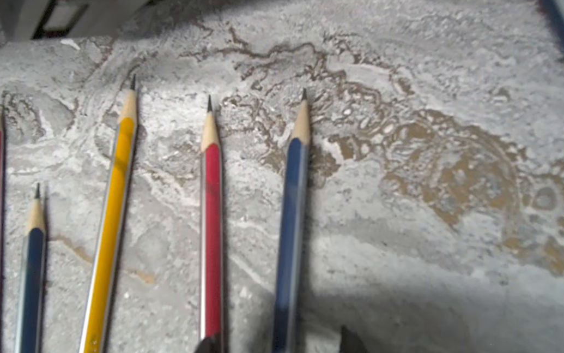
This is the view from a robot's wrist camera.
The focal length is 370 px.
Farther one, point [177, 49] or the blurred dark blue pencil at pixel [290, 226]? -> point [177, 49]
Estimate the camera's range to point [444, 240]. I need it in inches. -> 4
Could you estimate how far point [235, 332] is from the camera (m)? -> 0.12
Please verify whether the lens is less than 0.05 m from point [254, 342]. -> no
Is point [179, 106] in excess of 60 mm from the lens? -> yes
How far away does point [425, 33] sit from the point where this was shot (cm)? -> 11
